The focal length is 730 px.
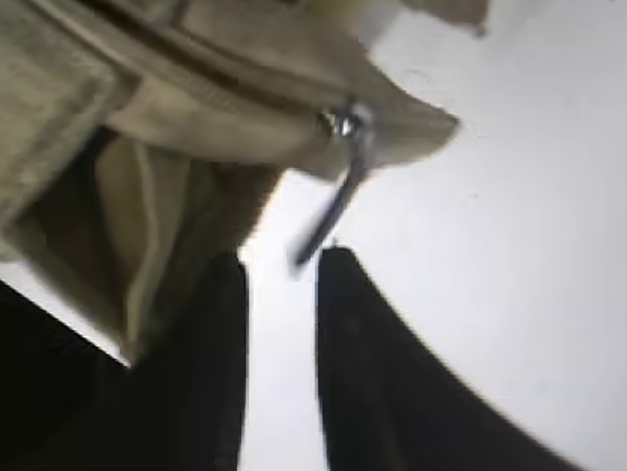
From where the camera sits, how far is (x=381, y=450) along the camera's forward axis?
0.231 feet

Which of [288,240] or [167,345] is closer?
[167,345]

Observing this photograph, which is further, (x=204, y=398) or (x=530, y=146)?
(x=530, y=146)

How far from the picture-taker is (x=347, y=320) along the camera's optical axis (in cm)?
9.6

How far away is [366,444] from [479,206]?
0.259 metres

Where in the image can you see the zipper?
[183,51]

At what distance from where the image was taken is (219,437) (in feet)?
0.292

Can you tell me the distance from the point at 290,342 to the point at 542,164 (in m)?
0.146

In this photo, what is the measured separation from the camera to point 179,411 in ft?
0.254

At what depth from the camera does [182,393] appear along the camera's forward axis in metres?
0.081

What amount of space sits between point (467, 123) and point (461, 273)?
0.226 ft

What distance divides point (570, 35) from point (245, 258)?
0.174m

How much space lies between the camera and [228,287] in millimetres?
105

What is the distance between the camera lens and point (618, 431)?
34.8cm

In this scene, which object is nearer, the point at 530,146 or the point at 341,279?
the point at 341,279

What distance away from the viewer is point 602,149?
30.1 centimetres

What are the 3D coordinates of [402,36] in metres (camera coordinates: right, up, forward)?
(0.037, 0.082, 0.299)

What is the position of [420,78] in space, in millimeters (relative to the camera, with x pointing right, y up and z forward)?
(45, 66, 305)
